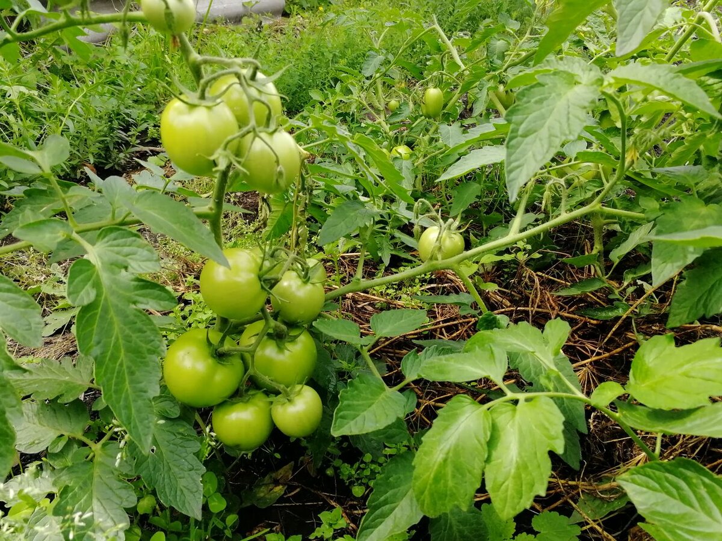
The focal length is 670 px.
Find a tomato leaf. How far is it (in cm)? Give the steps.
Location: (546, 122)
Opposite edges: (506, 188), (591, 67)
Apparent size = √((591 − 506)² + (188 − 67)²) = 148 px
Actual size ≈ 9.6 cm
Distance from the camera = focal length × actual size ÷ apparent size = 670 × 9.6 ÷ 148 = 43.5 cm
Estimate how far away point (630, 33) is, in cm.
43.1
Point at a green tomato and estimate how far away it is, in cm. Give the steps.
Location: (201, 369)
Opposite edges: (169, 346), (233, 392)
Apparent size = √((233 − 169)² + (392 − 346)²) = 79 px
Actual size ≈ 6.2 cm
Distance from the camera = focal length × actual size ÷ apparent size = 670 × 6.2 ÷ 79 = 52.6 cm
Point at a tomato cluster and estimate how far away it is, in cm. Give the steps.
Location: (254, 349)
Opposite edges: (237, 450), (268, 256)
Apparent size = √((268 − 237)² + (450 − 256)²) = 196 px
Actual size ≈ 15.9 cm
Distance from the camera = focal length × actual size ÷ apparent size = 670 × 15.9 ÷ 196 = 54.4 cm
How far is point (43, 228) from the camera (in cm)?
45.0
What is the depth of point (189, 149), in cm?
42.5
